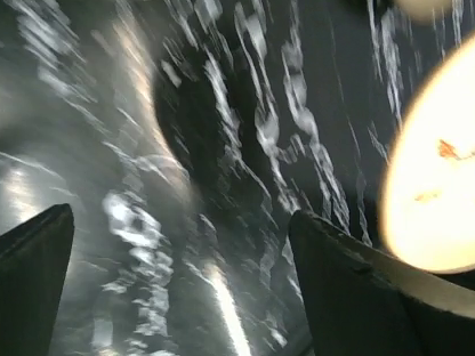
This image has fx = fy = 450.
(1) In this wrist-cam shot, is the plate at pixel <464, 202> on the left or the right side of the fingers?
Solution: right
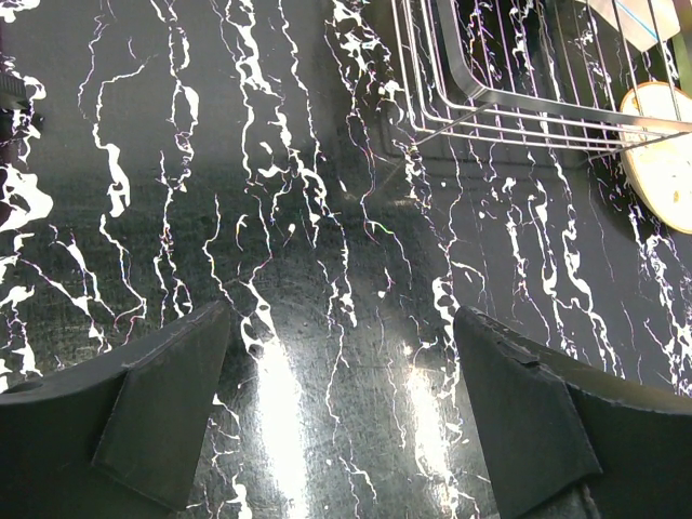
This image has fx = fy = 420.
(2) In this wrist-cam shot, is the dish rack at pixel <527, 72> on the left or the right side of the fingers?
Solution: right
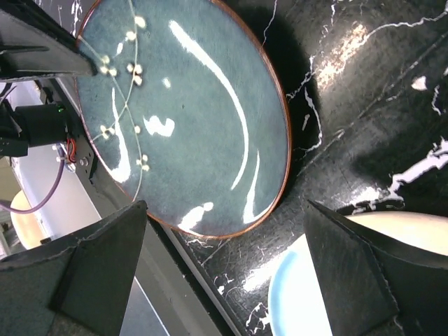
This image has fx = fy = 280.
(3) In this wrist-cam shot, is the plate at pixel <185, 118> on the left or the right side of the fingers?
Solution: left
